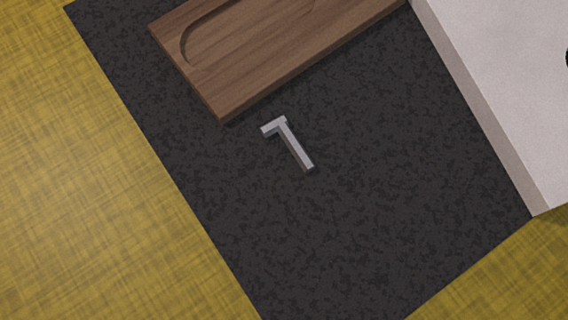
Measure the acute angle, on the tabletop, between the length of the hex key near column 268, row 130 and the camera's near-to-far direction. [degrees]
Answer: 32
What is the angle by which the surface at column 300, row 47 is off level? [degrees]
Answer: 0
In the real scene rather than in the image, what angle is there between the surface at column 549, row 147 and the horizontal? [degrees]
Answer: 0
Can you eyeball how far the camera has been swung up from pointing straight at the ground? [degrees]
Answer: 20
